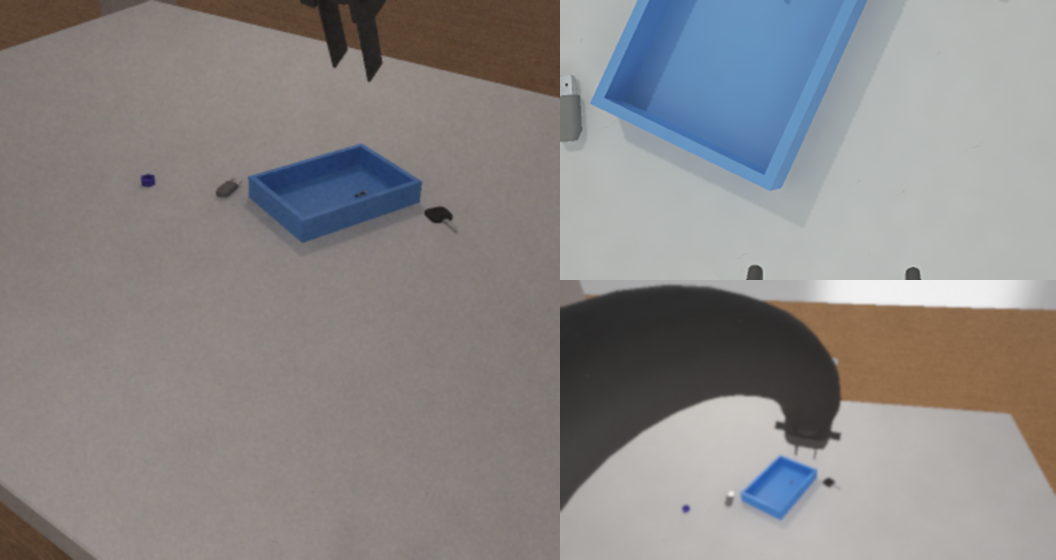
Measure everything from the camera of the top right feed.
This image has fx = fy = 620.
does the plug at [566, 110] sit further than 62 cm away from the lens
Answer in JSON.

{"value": false}

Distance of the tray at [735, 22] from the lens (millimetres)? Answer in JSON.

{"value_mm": 361}

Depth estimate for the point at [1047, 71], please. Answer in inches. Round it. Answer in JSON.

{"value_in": 13}

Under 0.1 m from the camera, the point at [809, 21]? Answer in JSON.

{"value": false}

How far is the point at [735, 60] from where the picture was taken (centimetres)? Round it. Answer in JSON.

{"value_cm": 36}

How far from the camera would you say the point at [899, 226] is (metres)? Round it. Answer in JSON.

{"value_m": 0.34}

